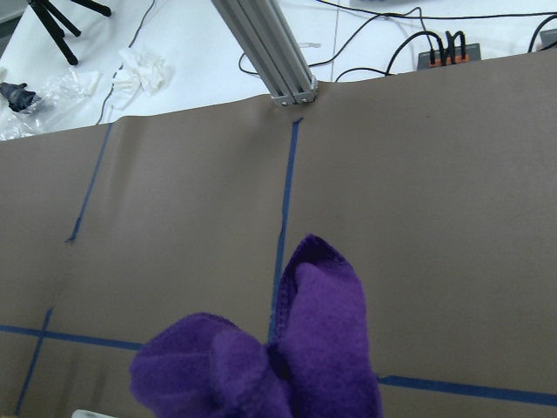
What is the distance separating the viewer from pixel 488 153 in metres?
0.473

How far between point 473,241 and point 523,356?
12.2 centimetres

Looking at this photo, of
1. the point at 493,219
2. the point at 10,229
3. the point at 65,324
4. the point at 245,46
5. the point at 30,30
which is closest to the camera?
the point at 493,219

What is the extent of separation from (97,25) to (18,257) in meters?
0.754

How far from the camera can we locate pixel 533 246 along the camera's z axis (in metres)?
0.416

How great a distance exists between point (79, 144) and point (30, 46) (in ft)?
2.427

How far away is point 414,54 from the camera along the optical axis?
689mm

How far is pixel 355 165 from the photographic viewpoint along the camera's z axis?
537mm

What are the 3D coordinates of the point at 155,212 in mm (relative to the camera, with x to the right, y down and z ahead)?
(-201, 7, 651)

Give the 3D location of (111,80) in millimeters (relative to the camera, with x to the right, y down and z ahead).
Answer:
(-430, -326, 1031)

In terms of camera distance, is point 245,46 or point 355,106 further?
point 355,106

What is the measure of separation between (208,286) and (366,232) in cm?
22.8

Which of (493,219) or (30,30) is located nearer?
(493,219)

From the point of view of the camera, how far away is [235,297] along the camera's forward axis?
531 millimetres

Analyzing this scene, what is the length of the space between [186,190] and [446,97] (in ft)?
1.314

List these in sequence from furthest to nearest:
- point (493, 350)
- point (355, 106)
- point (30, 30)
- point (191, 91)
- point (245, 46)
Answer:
1. point (30, 30)
2. point (191, 91)
3. point (355, 106)
4. point (245, 46)
5. point (493, 350)

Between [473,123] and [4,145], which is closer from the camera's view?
[473,123]

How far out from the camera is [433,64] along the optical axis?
63.2 centimetres

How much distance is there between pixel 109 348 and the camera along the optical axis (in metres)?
0.579

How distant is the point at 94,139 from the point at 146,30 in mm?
432

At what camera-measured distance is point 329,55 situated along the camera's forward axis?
0.778 metres

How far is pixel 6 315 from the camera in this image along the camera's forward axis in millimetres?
694

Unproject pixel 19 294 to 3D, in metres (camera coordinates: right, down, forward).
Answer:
(-0.454, 0.152, 0.701)
